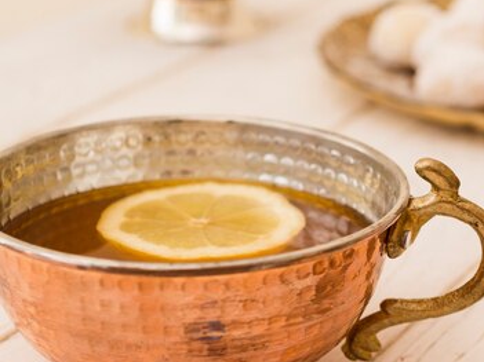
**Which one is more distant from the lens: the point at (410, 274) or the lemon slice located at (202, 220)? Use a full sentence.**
Checking the point at (410, 274) against the lemon slice located at (202, 220), the farther from the camera turns out to be the point at (410, 274).

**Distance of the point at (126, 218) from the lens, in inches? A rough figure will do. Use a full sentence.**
The depth of the point at (126, 218) is 20 inches.

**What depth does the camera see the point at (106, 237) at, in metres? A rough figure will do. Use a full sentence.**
Measured from the camera, the point at (106, 237) is 0.49 metres away.

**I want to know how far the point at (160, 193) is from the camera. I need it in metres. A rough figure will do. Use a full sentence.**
The range from the camera to the point at (160, 193) is 0.52 metres.

